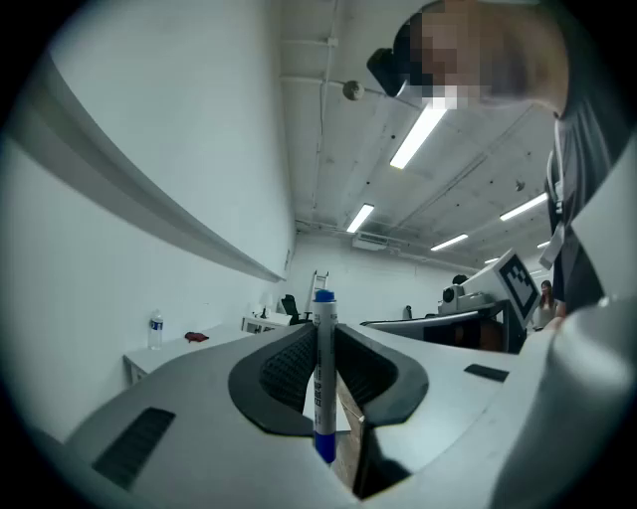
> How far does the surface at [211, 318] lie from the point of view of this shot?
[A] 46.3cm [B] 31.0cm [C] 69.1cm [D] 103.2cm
[D]
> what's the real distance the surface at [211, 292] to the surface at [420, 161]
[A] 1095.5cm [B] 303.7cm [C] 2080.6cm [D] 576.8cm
[B]
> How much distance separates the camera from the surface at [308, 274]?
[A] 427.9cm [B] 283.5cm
[A]
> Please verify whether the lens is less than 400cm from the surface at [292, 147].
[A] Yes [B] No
[A]
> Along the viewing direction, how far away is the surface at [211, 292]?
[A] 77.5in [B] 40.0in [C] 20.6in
[B]
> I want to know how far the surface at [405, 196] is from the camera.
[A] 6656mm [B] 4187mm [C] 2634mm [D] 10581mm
[C]
